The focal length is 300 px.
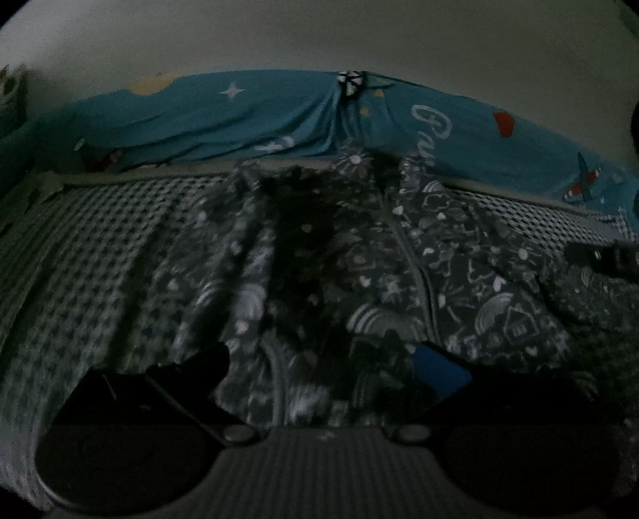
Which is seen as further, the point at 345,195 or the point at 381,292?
the point at 345,195

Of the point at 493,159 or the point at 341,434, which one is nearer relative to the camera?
the point at 341,434

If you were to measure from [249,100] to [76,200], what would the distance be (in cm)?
36.4

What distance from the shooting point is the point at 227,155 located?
482 millimetres

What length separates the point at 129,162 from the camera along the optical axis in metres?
0.462

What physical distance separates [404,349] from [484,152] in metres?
0.473

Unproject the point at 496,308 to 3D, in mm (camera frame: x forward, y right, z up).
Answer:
(242, 158, -32)

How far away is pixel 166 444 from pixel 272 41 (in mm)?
621

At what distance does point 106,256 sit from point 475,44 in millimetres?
769

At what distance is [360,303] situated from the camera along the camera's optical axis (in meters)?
0.257

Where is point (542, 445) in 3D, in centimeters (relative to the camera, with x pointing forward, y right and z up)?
(4.5, 4.9, -3.9)

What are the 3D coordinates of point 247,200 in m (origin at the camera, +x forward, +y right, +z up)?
(0.287, -0.079, 0.073)

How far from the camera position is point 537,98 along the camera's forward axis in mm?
483

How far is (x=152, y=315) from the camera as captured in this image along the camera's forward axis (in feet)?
0.824

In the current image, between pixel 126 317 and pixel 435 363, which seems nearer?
pixel 435 363

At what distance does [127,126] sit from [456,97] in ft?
2.121

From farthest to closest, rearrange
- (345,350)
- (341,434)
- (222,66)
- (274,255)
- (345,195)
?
1. (222,66)
2. (345,195)
3. (274,255)
4. (345,350)
5. (341,434)

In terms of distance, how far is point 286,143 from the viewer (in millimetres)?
479

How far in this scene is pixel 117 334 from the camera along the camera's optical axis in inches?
8.84

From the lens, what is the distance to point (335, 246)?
0.317 metres

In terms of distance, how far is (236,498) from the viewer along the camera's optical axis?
0.129 feet

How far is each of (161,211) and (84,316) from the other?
0.191 m

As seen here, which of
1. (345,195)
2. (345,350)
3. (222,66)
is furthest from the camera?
(222,66)
